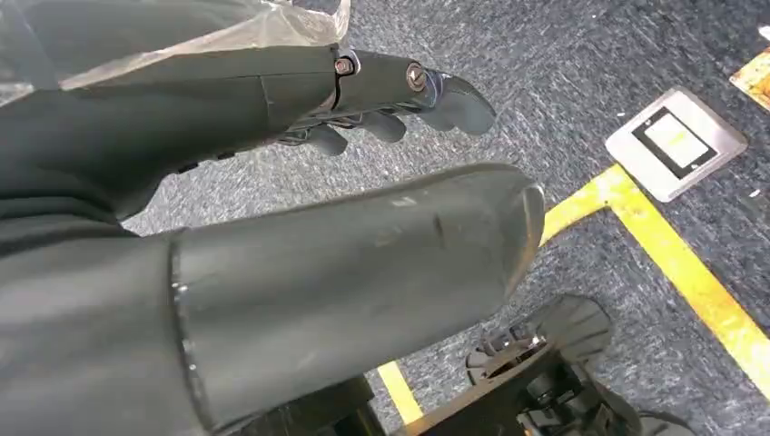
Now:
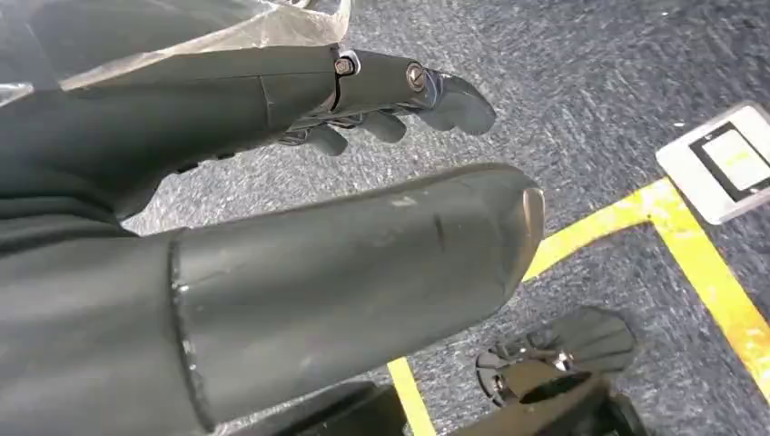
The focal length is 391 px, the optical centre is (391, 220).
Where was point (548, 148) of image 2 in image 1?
[507, 149]
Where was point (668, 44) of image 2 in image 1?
[601, 42]
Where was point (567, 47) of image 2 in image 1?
[513, 55]
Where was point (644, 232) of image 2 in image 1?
[604, 217]
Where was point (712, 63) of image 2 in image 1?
[641, 55]
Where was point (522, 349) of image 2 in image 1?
[506, 343]
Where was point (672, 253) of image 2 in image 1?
[632, 234]
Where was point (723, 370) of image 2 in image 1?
[692, 337]
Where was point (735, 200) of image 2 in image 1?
[680, 177]
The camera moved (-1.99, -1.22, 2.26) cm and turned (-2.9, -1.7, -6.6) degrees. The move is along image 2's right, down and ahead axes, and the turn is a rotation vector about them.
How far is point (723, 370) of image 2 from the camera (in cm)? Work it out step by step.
Match in image 1: (692, 337)
Lens distortion: small
Without the rotation = (692, 337) rotated by (2.9, 1.7, 6.6) degrees = (691, 353)
Disparity in x = 691 − 723 = -32 px
Pixels from centre = 691 − 391 = 300 px
Depth = (focal length × move right − pixels from centre × move ahead) / disparity = (391 × (-1.99) − 300 × 2.26) / (-32) = (-778.09 − 678) / (-32) = -1456.09 / (-32) = 45.5 cm
